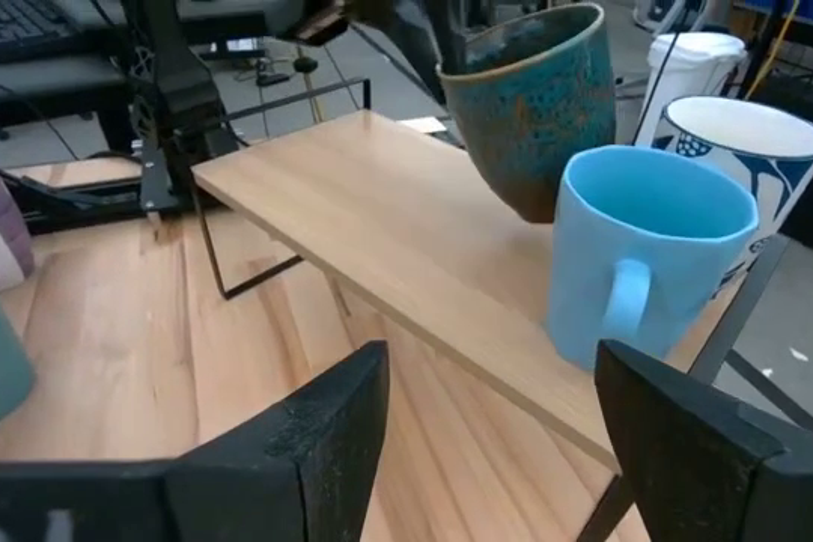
Q: Swinging the camera to the left, is the blue-patterned white mug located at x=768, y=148 lost from view later or earlier than the middle of the current shot?
A: earlier
Q: Compared with panning right, does panning the camera left carry less or more chance of the blue-patterned white mug blocking the middle of the view?
A: less
